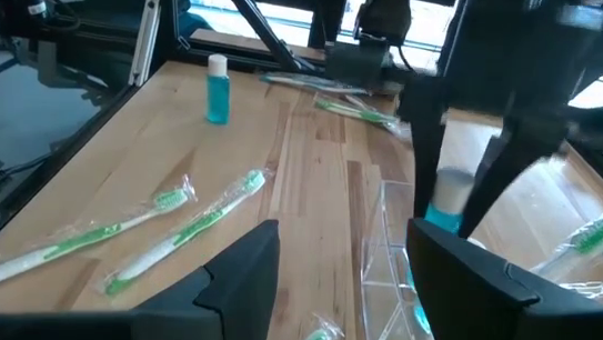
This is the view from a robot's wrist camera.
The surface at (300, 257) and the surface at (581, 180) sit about 47cm from each other.
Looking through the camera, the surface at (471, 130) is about 59cm away.
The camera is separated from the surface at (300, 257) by 34cm.
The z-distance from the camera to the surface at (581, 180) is 52cm.
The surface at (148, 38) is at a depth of 57cm.
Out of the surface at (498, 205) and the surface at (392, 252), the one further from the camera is the surface at (498, 205).
